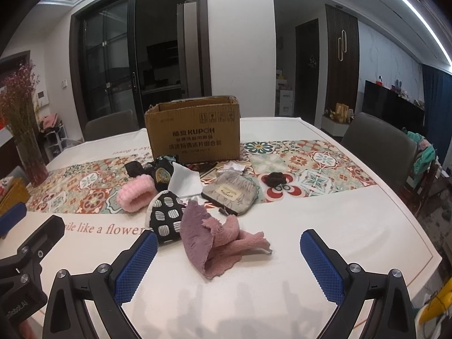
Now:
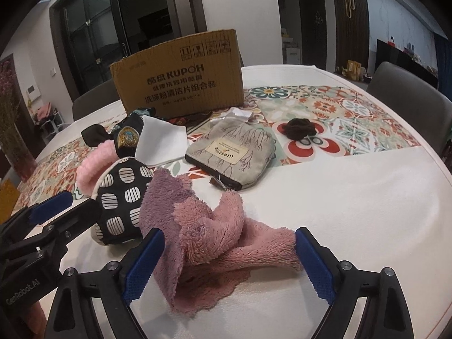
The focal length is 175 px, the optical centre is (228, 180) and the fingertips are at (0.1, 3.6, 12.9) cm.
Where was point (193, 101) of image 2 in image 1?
[204, 153]
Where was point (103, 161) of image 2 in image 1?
[143, 189]
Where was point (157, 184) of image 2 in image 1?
[191, 209]
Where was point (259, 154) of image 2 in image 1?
[248, 196]
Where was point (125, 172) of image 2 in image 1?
[167, 200]
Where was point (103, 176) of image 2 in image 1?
[155, 200]
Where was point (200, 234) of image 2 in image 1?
[220, 231]
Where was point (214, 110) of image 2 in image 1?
[218, 161]
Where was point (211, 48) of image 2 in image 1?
[221, 117]
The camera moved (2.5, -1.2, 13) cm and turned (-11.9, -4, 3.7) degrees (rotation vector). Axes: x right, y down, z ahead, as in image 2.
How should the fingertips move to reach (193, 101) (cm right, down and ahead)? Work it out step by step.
In image 1: (204, 153)
Lens distortion: too large to triangulate
Depth ≈ 29.2 cm
Right of the camera ≈ -6.5 cm
Down from the camera ≈ -14.4 cm
Offset = (right, down, depth) − fingertips = (-6.5, -14.4, 29.2) − (0.1, 3.6, 12.9) = (-6.6, -18.0, 16.3) cm
Is that point where the fingertips would close? no
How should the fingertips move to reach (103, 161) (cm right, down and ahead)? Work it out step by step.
In image 1: (143, 189)
Lens distortion: too large to triangulate
Depth ≈ 18.7 cm
Right of the camera ≈ -16.7 cm
Down from the camera ≈ -2.5 cm
Offset = (right, down, depth) − fingertips = (-16.7, -2.5, 18.7) − (0.1, 3.6, 12.9) = (-16.8, -6.1, 5.8) cm
Is that point where the fingertips would close? no
